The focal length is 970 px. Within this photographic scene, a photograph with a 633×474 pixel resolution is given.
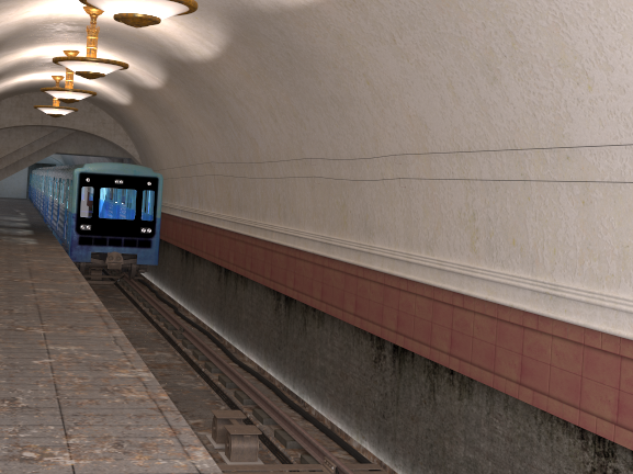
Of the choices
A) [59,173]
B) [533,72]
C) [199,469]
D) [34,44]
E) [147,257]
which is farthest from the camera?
[59,173]

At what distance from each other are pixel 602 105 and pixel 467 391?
3.24 m

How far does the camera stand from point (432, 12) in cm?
737

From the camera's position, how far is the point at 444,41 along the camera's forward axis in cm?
754

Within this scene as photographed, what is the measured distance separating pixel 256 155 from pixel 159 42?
222 centimetres

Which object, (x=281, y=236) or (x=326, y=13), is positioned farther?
(x=281, y=236)

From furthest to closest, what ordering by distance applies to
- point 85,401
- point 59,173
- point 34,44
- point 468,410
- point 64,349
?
point 59,173
point 34,44
point 64,349
point 468,410
point 85,401

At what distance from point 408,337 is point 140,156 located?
18427 mm

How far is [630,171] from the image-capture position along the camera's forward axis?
20.2 feet

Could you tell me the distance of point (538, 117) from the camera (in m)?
6.93

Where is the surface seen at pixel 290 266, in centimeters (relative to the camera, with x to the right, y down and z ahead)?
(-37, 40, 1346)

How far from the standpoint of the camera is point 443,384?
902 cm

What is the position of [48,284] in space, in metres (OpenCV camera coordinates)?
(-4.27, 0.77, 15.30)

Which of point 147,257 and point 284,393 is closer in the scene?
point 284,393

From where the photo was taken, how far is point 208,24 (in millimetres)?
11784

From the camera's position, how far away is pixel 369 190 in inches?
413

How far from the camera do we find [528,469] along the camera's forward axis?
7598 millimetres

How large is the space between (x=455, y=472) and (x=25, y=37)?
976 cm

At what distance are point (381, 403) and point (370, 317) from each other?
35.4 inches

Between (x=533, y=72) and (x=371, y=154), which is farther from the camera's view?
(x=371, y=154)

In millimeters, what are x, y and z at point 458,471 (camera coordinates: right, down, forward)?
(1220, 2031, 8691)

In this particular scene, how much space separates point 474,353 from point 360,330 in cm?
293

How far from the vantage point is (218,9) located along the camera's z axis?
10885mm
